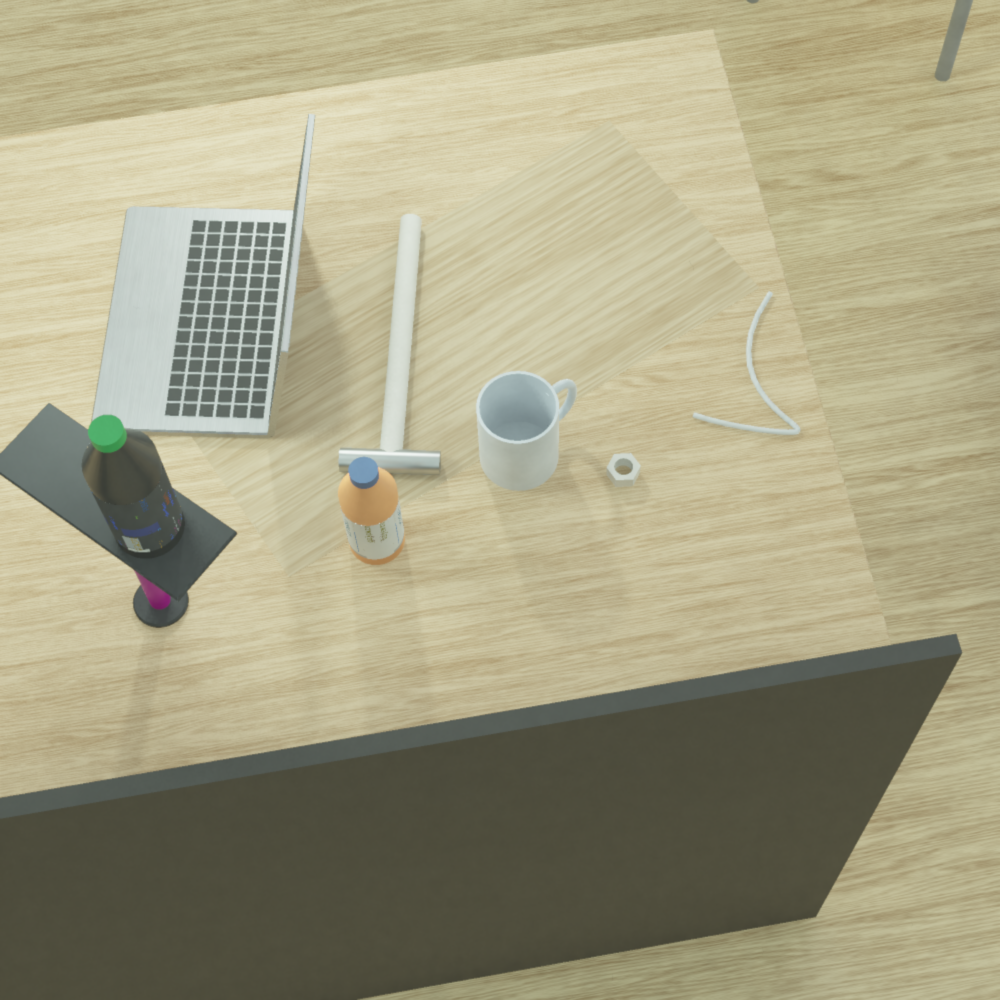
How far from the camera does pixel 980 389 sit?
9.824 feet

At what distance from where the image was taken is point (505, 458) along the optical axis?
192.9cm

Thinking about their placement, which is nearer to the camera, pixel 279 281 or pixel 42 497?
pixel 42 497

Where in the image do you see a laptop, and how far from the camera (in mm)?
(202, 317), 2085 mm

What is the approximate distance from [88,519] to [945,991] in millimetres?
1489

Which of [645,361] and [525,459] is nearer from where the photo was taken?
[525,459]

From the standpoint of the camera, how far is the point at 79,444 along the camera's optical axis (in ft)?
5.717

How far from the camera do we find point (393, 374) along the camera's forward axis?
6.665 feet

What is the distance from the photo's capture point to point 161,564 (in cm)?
168.4

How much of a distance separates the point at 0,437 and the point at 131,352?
17.4 cm

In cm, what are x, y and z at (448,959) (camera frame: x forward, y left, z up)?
(245.2, 6.9, -61.9)

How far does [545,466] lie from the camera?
6.443ft

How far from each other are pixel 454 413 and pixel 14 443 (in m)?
0.509

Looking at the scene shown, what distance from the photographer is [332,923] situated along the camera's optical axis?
217.7 cm

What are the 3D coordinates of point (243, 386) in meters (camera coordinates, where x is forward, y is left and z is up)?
(2.043, 0.288, 0.127)

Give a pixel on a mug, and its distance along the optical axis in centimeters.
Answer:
(521, 419), 202.1 centimeters

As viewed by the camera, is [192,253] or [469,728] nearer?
[469,728]

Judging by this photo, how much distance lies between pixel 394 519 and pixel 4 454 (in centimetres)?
39.8

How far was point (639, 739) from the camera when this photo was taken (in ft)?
5.765
